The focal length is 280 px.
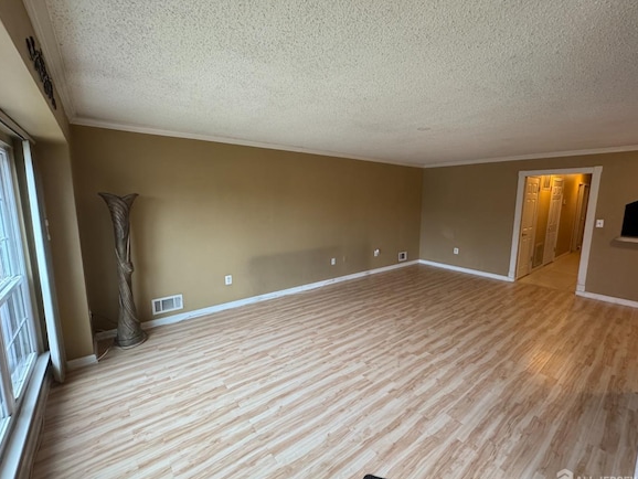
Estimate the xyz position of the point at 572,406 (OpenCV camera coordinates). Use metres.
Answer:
(1.87, 1.23, 2.05)

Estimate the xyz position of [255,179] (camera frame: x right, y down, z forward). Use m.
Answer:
(-0.88, -0.84, 3.88)

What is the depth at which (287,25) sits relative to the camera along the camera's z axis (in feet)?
4.11

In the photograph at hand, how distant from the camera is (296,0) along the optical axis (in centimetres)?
109

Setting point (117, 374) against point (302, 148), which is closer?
point (117, 374)

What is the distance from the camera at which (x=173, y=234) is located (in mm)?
3338

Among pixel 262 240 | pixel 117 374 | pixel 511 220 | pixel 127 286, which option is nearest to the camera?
pixel 117 374

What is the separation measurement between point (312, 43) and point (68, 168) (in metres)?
2.26

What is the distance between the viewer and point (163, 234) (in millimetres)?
3278

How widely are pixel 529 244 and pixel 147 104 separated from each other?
6320mm

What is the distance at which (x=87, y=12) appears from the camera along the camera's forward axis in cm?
115

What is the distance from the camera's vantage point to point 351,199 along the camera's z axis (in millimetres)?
5076

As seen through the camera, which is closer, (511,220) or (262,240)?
(262,240)

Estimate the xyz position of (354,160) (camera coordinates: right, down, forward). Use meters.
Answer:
(0.65, -1.43, 5.03)

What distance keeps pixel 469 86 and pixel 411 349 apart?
2.35 m

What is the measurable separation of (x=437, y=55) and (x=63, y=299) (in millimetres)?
3344

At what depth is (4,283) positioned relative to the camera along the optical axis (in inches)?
74.7

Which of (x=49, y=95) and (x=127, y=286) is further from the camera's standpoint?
(x=127, y=286)

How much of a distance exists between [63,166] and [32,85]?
1.34 meters

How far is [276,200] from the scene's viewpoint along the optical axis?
4.13 m

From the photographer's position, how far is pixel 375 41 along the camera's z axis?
4.47 feet

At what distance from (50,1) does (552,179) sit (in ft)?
24.2

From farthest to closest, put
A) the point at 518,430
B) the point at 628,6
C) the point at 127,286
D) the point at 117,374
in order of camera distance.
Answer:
the point at 127,286 → the point at 117,374 → the point at 518,430 → the point at 628,6
